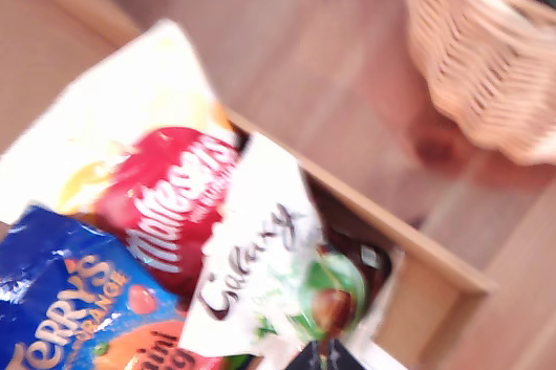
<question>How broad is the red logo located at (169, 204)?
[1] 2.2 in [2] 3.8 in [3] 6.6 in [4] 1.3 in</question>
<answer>1</answer>
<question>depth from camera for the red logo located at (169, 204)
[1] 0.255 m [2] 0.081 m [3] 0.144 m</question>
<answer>1</answer>
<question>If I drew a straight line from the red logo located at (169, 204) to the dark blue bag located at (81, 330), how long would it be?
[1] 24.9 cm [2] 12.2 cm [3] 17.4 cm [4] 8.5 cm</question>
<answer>4</answer>
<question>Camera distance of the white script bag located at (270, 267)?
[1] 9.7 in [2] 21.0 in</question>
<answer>1</answer>
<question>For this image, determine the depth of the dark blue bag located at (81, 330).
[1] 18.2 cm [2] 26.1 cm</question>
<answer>2</answer>
